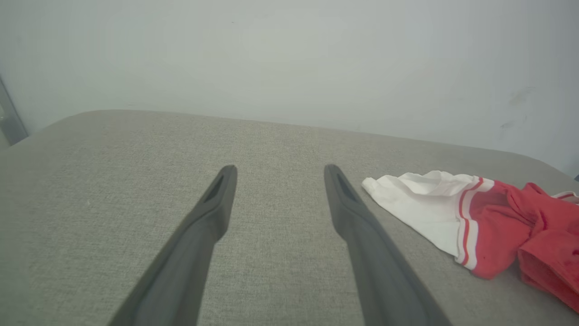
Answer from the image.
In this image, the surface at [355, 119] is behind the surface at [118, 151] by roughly 33.8 centimeters.
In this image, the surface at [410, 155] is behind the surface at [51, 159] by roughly 13.2 centimeters.
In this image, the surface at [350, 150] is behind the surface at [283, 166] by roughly 6.9 centimeters.
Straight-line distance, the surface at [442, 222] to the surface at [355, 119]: 42.2 centimeters.
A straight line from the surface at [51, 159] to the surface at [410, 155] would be 53.5 centimeters long.
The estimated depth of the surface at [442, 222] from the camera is 24.8 centimeters.
